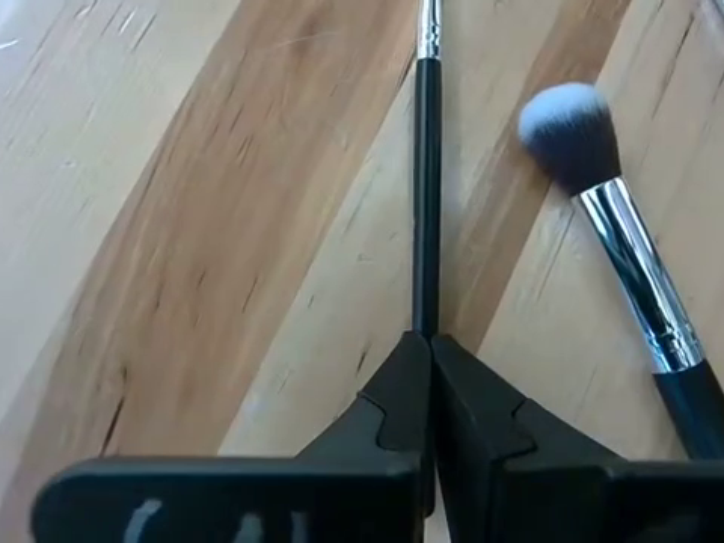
From the lens, the spot at pixel (159, 214) is about 95 millimeters away.
Taking depth into account, the spot at pixel (264, 222) and the spot at pixel (432, 222) are 32 millimeters apart.
The camera sees the spot at pixel (225, 325) at a depth of 94 millimeters.
The spot at pixel (245, 447) lies at roughly 94 millimeters from the camera.
